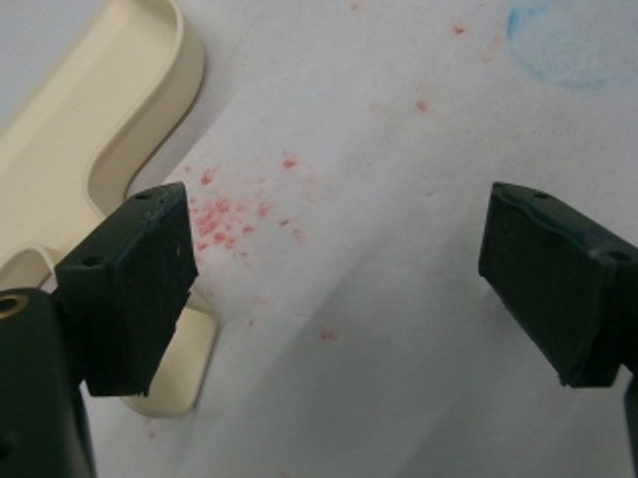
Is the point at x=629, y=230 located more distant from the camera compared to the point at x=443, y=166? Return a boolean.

False

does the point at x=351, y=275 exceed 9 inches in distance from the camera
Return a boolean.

False

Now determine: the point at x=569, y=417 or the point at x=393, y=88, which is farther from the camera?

The point at x=393, y=88.

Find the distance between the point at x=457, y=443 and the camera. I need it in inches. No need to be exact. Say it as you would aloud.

Four inches.

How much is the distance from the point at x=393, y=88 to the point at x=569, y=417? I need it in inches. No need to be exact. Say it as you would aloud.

Four inches.

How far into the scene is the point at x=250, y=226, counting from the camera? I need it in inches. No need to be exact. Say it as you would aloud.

Six inches.

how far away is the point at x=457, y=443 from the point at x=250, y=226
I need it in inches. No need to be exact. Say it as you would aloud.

Three inches.

